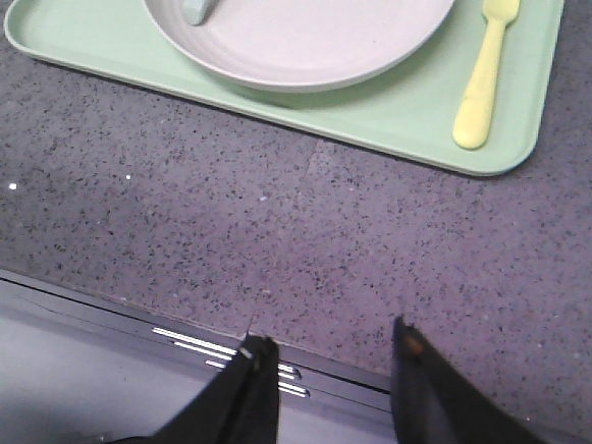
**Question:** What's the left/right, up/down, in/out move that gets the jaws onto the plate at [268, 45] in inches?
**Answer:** 1.7 inches left, 2.8 inches up and 11.0 inches forward, relative to the hand.

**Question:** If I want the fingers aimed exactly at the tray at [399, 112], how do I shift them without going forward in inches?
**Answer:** You'd go 1.8 inches right and 1.1 inches up.

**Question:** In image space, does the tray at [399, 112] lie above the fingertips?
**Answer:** Yes.

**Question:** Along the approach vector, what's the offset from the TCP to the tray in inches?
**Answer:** 9.5 inches forward.

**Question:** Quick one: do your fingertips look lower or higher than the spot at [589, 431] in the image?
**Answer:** The fingertips are higher in the image.

